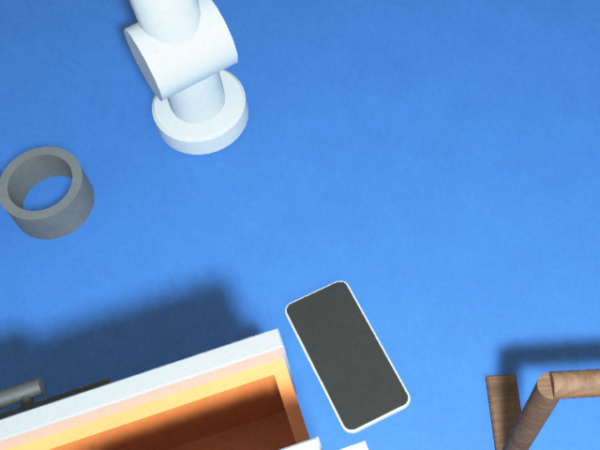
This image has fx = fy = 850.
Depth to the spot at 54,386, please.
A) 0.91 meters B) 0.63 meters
A

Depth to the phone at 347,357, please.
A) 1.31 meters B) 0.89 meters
B

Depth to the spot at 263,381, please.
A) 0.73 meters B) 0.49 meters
B

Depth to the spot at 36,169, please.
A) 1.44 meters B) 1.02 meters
B

